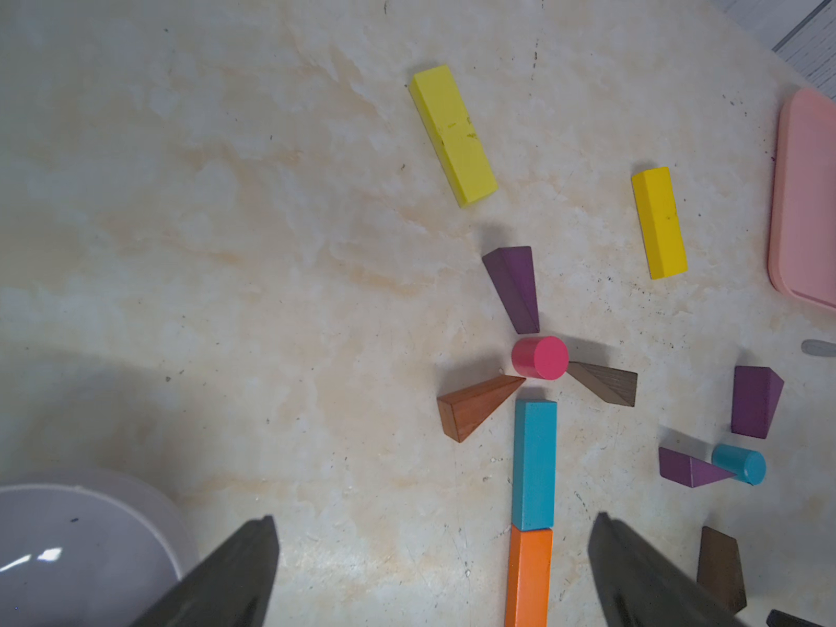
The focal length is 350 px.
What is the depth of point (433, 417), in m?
0.254
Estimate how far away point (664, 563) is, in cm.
7.4
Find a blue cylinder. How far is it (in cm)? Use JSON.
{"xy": [737, 460], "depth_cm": 32.1}
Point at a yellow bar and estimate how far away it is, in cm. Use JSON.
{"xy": [441, 107], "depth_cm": 24.8}
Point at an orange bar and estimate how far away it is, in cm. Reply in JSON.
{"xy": [528, 586], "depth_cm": 26.2}
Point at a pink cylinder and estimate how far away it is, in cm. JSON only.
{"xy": [538, 353], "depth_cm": 24.9}
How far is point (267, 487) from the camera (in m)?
0.218
